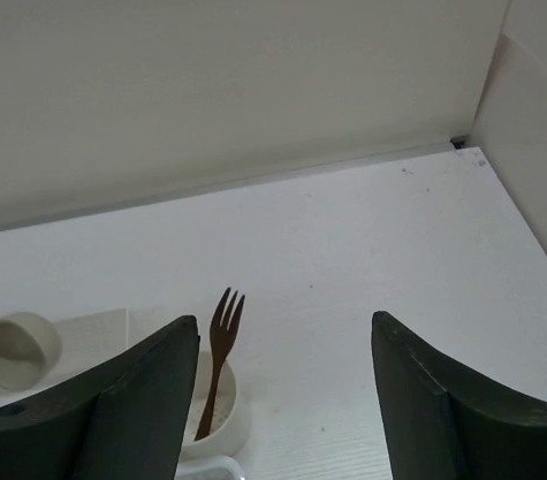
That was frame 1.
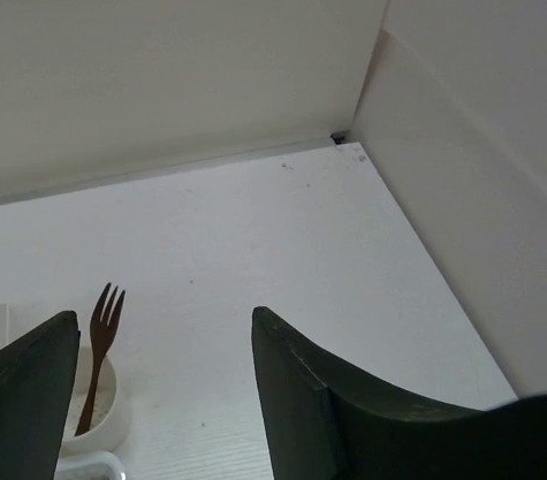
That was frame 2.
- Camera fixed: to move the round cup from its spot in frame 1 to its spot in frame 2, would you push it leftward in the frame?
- yes
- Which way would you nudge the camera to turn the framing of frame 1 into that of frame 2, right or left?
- right
